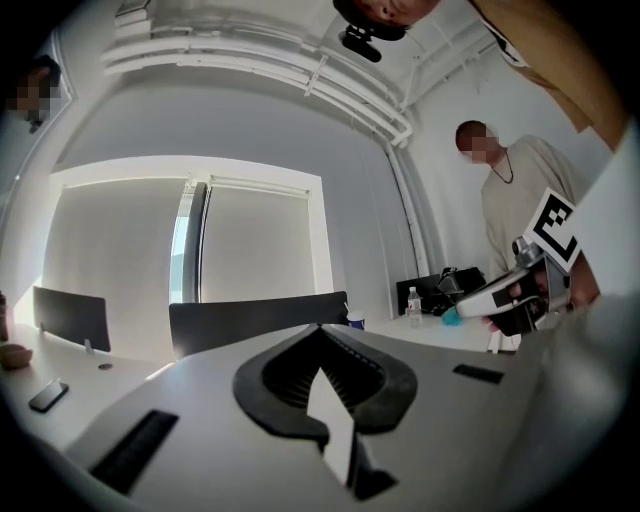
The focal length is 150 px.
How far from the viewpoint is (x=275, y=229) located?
0.944 m

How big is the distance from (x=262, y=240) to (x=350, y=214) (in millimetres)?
634

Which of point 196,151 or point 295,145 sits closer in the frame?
point 196,151

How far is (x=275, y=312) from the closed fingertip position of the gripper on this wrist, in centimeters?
55.2

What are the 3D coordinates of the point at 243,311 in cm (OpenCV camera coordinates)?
(-30.0, 22.2, 53.6)

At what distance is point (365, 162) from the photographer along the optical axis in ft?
4.455

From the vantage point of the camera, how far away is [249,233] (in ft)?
2.812

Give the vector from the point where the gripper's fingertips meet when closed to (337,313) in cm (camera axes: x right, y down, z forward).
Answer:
(8.0, 23.9, 61.1)

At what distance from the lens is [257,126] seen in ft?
2.700

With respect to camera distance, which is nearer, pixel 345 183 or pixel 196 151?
pixel 196 151

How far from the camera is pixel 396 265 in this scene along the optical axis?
121.2cm

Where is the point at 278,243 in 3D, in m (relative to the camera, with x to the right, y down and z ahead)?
(-0.263, -0.074, 0.935)

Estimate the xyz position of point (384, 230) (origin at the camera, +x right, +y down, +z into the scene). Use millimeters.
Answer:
(556, -212, 1230)

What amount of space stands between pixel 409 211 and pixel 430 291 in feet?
2.875

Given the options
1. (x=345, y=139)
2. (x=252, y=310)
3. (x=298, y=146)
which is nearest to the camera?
(x=252, y=310)

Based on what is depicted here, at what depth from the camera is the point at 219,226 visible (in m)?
0.778

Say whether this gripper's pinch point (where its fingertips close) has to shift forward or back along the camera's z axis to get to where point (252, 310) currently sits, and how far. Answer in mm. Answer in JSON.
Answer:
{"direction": "forward", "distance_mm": 442}

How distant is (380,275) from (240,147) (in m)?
1.282

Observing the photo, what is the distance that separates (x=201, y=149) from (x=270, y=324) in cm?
100.0

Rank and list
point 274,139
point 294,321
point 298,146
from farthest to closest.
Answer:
point 298,146, point 274,139, point 294,321

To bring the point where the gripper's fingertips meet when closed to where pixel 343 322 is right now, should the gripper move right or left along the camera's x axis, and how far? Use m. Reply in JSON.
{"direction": "right", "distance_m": 0.112}

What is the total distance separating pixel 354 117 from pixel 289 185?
4.148ft

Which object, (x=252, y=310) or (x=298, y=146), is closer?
(x=252, y=310)

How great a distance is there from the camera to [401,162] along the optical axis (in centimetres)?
164.9

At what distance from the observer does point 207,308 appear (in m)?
0.476

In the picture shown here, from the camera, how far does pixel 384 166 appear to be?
5.104 ft

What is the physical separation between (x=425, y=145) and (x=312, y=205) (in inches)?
77.42
